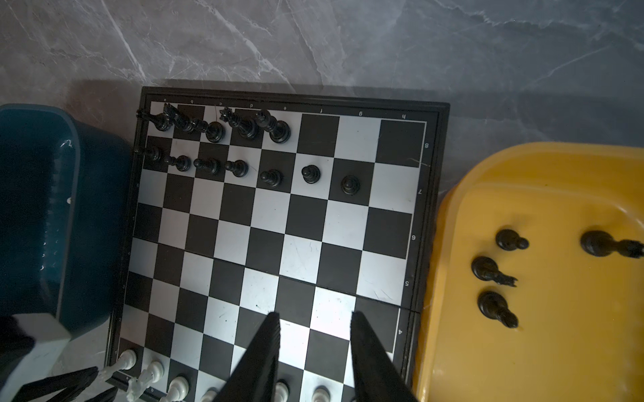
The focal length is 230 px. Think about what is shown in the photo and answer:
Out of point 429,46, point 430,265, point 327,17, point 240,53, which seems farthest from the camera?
point 240,53

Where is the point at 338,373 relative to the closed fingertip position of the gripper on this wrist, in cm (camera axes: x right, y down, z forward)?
(2.1, 9.3, 10.0)

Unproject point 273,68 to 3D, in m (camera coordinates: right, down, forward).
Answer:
(-0.044, -0.126, 0.241)

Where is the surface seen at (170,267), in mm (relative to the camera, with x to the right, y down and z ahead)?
(-152, 72, 239)

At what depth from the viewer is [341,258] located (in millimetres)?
197

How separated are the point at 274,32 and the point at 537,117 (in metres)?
0.25

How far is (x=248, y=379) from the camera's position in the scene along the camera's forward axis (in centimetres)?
6.1

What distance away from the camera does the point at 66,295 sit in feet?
0.71

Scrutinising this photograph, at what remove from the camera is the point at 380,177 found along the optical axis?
0.19 m

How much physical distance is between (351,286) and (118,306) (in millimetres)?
264

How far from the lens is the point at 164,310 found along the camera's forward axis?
9.43 inches

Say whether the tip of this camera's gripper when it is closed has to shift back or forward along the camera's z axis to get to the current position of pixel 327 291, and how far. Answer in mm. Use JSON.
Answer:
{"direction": "forward", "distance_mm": 104}

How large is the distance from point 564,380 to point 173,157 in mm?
368

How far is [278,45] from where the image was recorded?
24.1 cm

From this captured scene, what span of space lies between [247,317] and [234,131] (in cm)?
16.9

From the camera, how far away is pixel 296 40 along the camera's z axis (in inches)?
9.28

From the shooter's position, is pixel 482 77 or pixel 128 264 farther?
pixel 128 264

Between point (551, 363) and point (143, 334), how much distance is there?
375mm

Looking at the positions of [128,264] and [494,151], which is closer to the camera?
[494,151]

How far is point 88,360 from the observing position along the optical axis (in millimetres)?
291

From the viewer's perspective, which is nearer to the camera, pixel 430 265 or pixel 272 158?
pixel 430 265

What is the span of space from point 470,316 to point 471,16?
24.0 cm

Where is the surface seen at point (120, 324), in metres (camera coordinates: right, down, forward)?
(-0.219, 0.137, 0.254)

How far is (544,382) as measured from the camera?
0.569 ft

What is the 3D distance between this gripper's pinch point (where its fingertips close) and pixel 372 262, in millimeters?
108

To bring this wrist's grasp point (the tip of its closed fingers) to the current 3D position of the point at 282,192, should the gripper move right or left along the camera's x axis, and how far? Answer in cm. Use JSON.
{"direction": "left", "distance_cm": 2.9}

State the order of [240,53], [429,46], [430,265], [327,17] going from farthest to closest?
1. [240,53]
2. [327,17]
3. [429,46]
4. [430,265]
